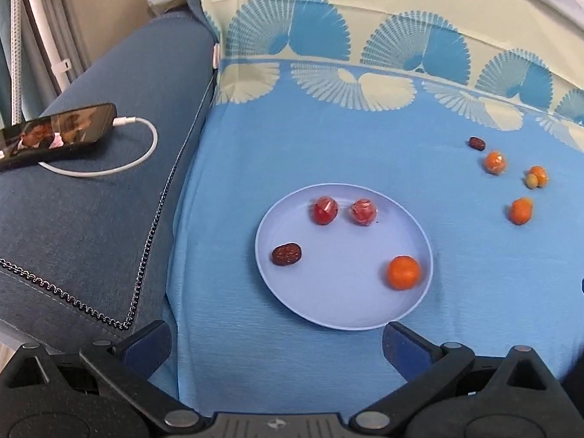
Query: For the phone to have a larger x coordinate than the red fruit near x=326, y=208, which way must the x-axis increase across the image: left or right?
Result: left
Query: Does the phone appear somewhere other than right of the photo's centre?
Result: yes
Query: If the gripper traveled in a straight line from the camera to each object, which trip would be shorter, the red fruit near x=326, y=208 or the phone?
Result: the phone
